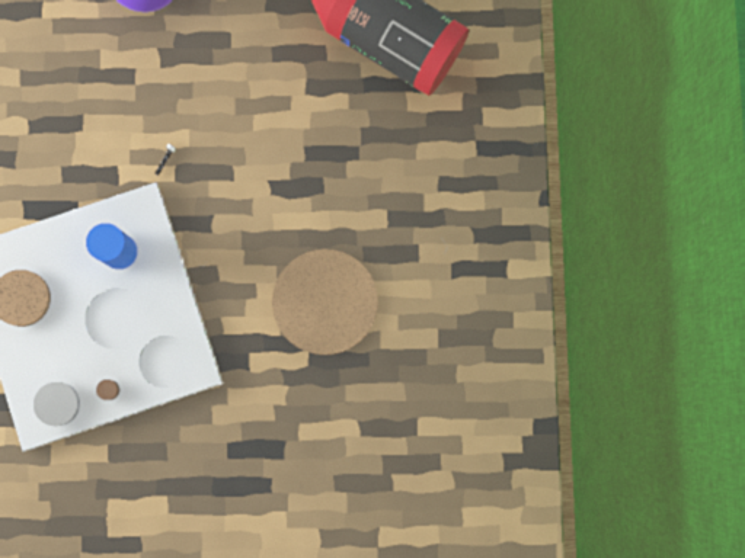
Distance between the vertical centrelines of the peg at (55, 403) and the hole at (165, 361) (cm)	10 centimetres
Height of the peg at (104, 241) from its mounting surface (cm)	5 centimetres
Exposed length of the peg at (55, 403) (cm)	1 centimetre
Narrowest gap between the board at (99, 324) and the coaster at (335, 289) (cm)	6 centimetres
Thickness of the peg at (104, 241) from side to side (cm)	3 centimetres
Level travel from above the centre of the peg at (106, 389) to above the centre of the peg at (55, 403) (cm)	4 centimetres
